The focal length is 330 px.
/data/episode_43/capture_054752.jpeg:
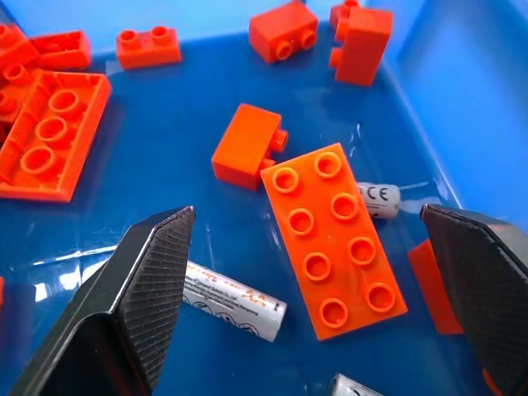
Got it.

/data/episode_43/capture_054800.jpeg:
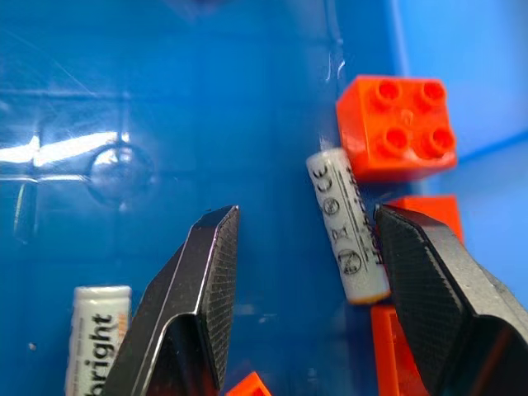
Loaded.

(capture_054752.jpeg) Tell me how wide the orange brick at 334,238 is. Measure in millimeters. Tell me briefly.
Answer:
Approximately 29mm.
